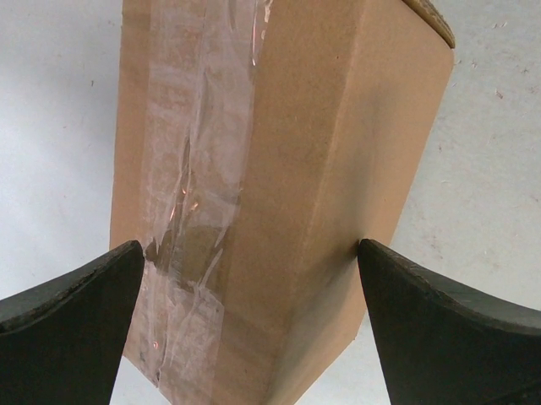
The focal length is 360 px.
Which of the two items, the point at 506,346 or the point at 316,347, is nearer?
the point at 506,346

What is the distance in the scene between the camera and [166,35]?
116 millimetres

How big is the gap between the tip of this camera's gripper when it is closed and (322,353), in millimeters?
54

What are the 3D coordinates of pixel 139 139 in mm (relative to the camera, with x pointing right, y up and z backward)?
(-49, 23, -133)

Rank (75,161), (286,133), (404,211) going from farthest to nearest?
(75,161)
(404,211)
(286,133)

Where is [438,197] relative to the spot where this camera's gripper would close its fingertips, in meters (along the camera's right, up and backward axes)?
(0.102, 0.021, -0.057)

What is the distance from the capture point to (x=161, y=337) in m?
0.146

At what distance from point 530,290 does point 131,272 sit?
0.198 meters

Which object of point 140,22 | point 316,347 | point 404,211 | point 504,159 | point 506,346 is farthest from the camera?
point 404,211

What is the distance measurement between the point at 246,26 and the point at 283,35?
1.2cm

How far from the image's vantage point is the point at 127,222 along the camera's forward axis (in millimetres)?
147

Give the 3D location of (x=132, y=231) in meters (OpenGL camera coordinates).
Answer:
(-0.057, -0.012, -0.146)

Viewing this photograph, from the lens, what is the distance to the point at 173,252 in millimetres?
133

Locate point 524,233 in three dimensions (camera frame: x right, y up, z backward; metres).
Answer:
(0.130, -0.016, -0.190)

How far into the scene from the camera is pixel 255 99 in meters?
0.102

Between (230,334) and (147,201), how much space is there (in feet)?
0.190

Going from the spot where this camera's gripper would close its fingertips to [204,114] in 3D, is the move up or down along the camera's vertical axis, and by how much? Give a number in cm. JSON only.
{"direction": "up", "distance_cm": 4.6}

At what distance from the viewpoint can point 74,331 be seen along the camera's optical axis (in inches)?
3.55

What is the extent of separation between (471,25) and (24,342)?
0.218 m

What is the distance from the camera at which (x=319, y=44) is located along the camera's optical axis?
0.091 meters

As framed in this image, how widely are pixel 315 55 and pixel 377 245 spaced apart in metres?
0.074

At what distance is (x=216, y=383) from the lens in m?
0.133

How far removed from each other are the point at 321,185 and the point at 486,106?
13.5cm

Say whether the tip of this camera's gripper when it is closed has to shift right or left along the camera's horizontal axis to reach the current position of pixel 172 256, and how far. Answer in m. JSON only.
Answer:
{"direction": "left", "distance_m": 0.028}

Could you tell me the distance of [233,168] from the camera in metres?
0.110

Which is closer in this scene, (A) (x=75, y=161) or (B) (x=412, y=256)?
(B) (x=412, y=256)

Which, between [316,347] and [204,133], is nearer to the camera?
[204,133]
